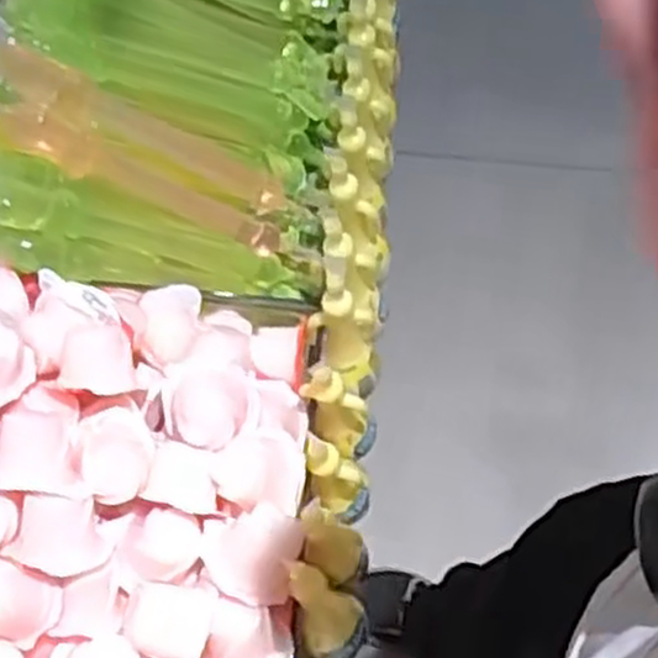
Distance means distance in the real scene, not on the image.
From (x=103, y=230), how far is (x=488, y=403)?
1.08 meters

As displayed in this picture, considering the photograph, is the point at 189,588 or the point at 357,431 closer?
the point at 189,588

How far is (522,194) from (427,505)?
629mm

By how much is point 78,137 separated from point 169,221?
87mm

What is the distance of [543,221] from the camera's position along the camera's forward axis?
1795mm

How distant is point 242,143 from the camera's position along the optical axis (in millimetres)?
741

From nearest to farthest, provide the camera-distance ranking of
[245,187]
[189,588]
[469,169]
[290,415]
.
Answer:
1. [189,588]
2. [290,415]
3. [245,187]
4. [469,169]

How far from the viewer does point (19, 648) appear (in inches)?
20.83

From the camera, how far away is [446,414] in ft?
5.30

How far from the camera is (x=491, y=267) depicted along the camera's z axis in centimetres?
171.8

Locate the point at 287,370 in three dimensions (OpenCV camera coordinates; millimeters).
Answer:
(-29, 28, 661)

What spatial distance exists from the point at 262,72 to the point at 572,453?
3.456 ft

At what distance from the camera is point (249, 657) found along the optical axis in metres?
0.55

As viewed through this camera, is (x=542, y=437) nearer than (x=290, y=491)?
No

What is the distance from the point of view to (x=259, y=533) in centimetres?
55.7

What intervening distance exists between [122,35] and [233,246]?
0.17 meters

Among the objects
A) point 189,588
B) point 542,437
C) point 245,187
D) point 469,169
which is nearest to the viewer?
point 189,588

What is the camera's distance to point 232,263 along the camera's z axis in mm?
699

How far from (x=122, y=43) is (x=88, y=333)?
235mm

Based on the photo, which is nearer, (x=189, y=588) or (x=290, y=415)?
(x=189, y=588)

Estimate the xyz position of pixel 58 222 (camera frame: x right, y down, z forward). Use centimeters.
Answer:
(-17.8, -7.0, 63.3)

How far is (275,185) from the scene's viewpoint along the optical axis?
28.30 inches

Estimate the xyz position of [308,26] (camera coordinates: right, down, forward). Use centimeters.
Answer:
(-1.7, -24.3, 78.6)
